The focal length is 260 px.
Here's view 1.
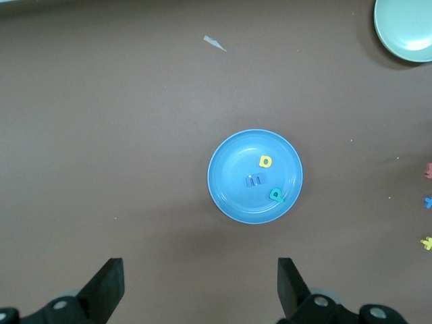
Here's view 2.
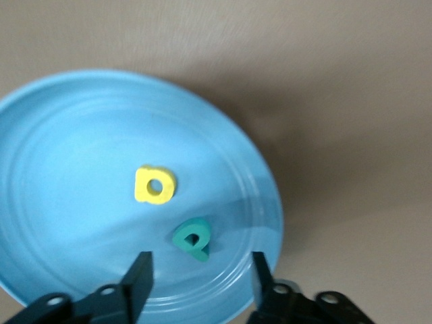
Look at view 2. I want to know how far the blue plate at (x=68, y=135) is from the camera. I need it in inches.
6.2

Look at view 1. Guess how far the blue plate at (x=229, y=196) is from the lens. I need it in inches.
21.9

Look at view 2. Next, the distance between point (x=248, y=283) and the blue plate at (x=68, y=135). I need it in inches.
6.0

